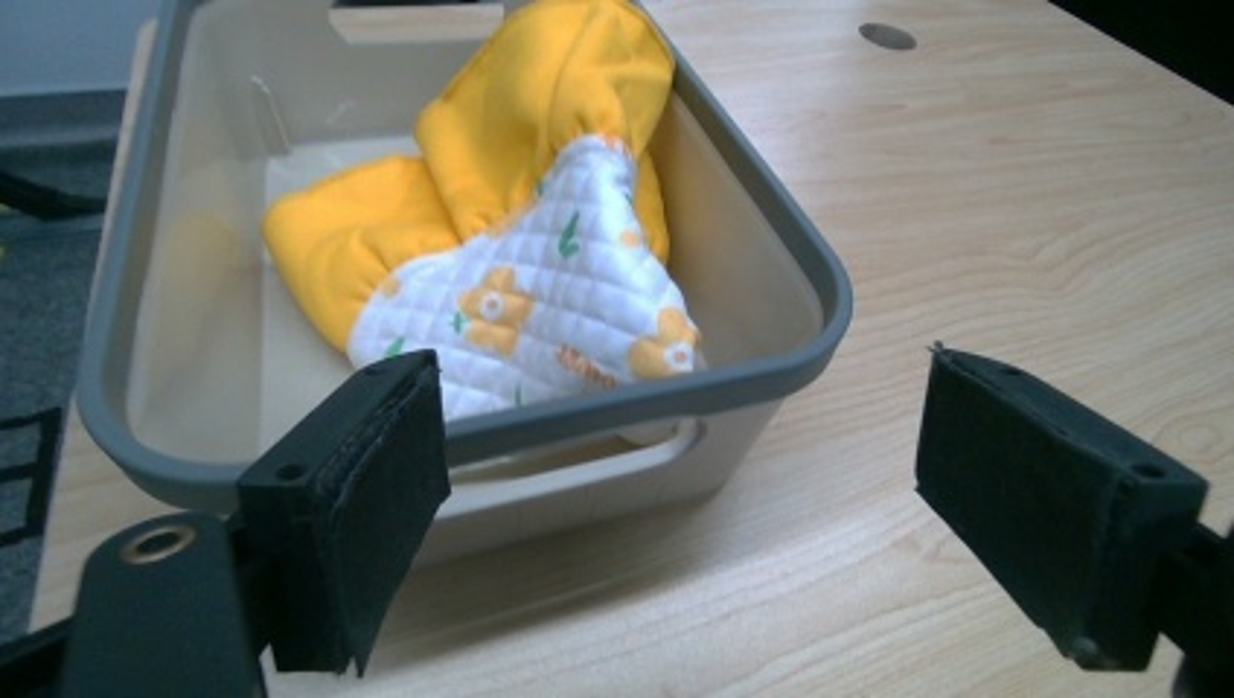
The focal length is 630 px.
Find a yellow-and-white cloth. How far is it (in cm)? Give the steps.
Position in the image: (478, 251)
Edges: (272, 253), (654, 178)
Span in the image = sqrt((654 - 272)^2 + (253 - 178)^2) = 389 px
Real span: about 15.3 cm
Distance from the camera = focal length * real span / span in the image = 630 * 15.3 / 389 = 24.8 cm
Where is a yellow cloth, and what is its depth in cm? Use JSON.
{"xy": [568, 79], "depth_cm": 21.9}
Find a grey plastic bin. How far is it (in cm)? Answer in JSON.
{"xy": [280, 94], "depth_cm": 30.8}
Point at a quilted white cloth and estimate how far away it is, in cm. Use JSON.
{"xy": [545, 309], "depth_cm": 20.5}
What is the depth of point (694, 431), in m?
0.180
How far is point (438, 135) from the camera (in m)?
0.259
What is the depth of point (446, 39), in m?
0.322
